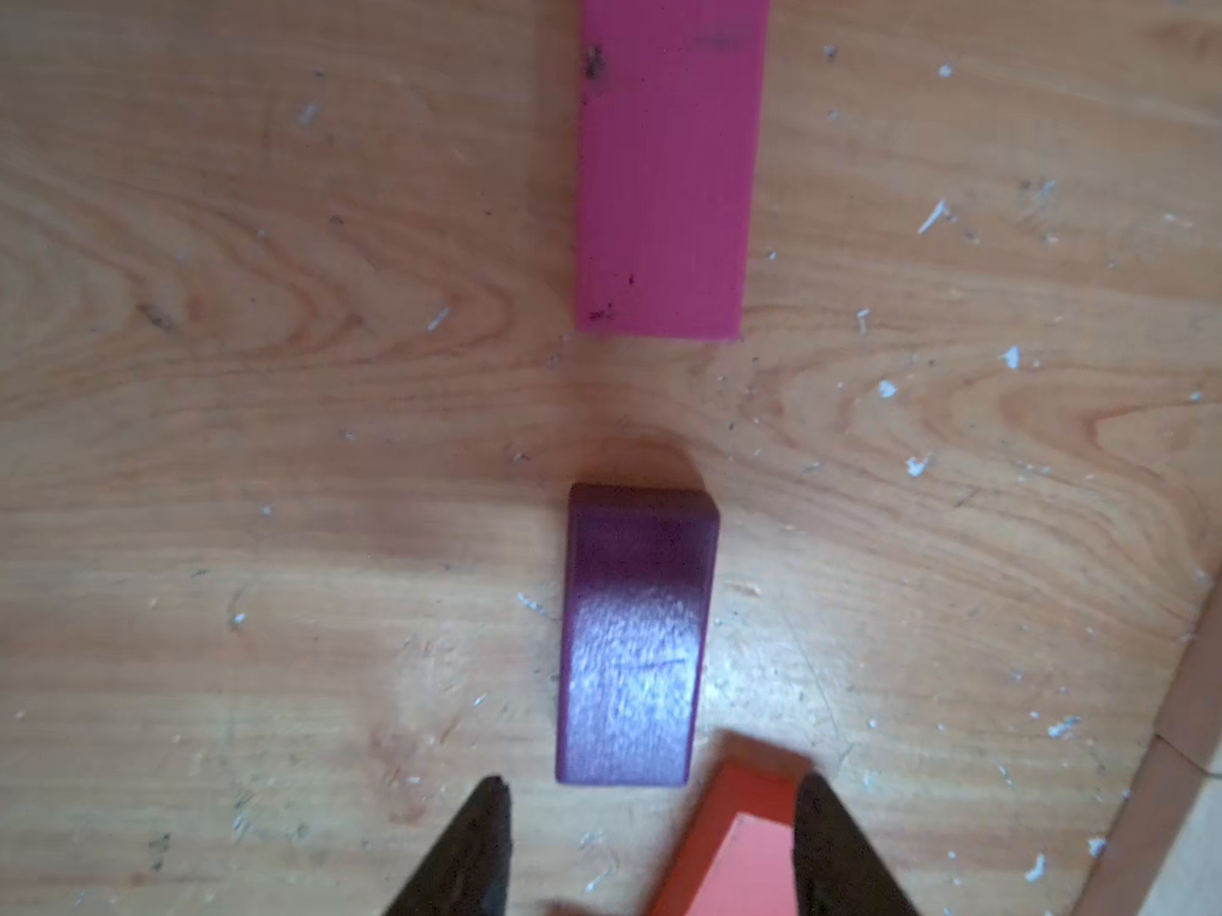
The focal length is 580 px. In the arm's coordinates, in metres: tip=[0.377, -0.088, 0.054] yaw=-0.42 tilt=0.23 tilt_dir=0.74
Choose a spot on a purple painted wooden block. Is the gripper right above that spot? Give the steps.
Purple painted wooden block: pixel (638, 533)
Where the gripper would land: (640, 711)
Error right in the picture ~ -0.001 m
Error up in the picture ~ 0.037 m
Picture right, in the arm's axes = (cos(yaw), sin(yaw)) = (cos(-0.42), sin(-0.42)) = (0.913, -0.408)
Picture up, in the arm's axes = (-sin(yaw), cos(yaw)) = (0.408, 0.913)
Move = error right * picture right + error up * picture up = -0.001 * (0.913, -0.408) + 0.037 * (0.408, 0.913) = (0.014, 0.034) m
Goal = tip + move = (0.377, -0.088) + (0.014, 0.034) = (0.391, -0.054) m
Length of the move = sqrt(0.014**2 + 0.034**2) = 0.037 m
Lined up (within 0.02 m)? 0.037 >= 0.02, so no
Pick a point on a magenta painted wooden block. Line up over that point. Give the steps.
Magenta painted wooden block: pixel (672, 38)
Where the gripper would land: (640, 711)
Error right in the picture ~ 0.005 m
Error up in the picture ~ 0.112 m
Picture right, in the arm's axes = (cos(yaw), sin(yaw)) = (cos(-0.42), sin(-0.42)) = (0.913, -0.408)
Picture up, in the arm's axes = (-sin(yaw), cos(yaw)) = (0.408, 0.913)
Move = error right * picture right + error up * picture up = 0.005 * (0.913, -0.408) + 0.112 * (0.408, 0.913) = (0.050, 0.100) m
Goal = tip + move = (0.377, -0.088) + (0.050, 0.100) = (0.427, 0.012) m
Length of the move = sqrt(0.050**2 + 0.100**2) = 0.112 m
Already lined up (within 0.02 m)? 0.112 >= 0.02, so no
